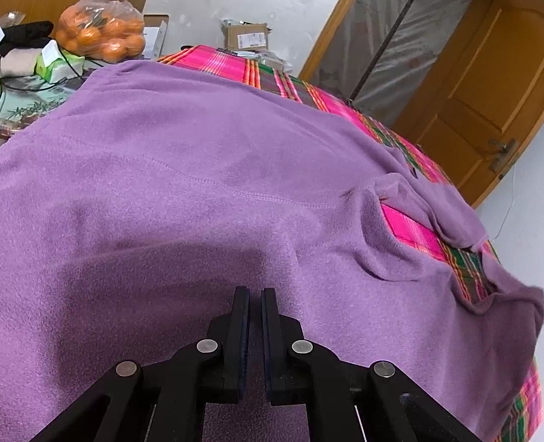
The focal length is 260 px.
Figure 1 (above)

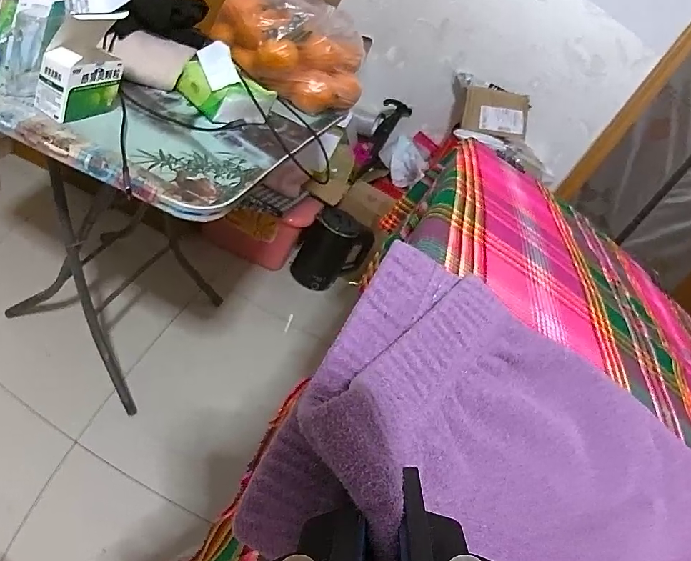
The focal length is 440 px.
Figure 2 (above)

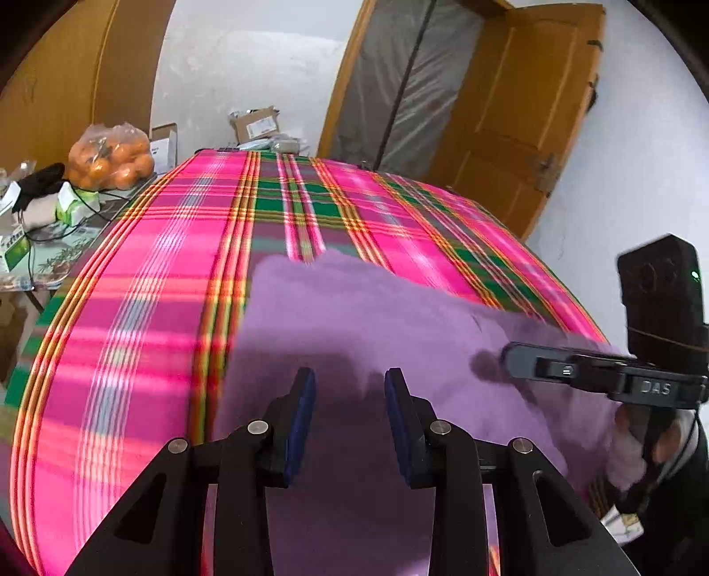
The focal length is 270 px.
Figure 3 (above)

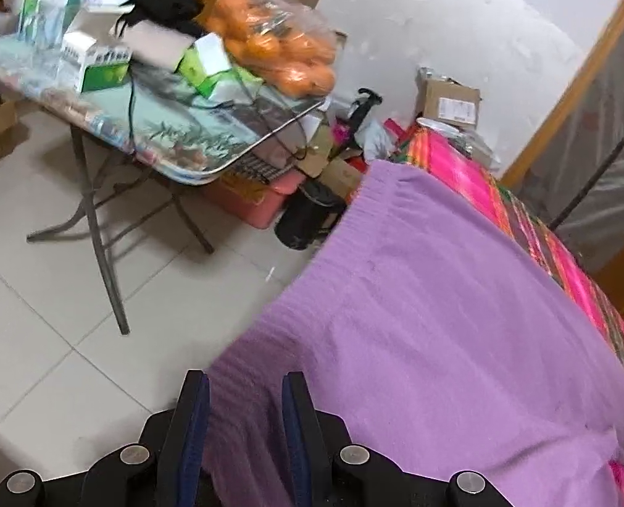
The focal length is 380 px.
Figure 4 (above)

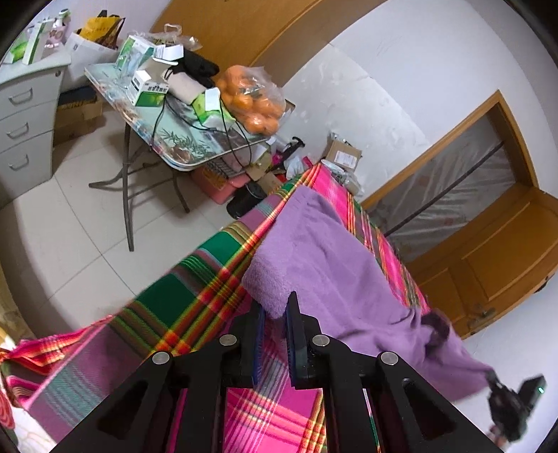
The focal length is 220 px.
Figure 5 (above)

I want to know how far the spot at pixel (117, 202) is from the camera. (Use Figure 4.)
~1091 mm
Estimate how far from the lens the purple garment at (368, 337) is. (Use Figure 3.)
~166 mm
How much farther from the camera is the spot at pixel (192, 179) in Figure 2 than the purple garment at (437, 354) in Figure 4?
246 mm
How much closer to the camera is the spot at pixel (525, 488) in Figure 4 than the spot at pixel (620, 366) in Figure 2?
125 mm
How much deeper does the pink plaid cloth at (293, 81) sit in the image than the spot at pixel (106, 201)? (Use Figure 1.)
~400 mm
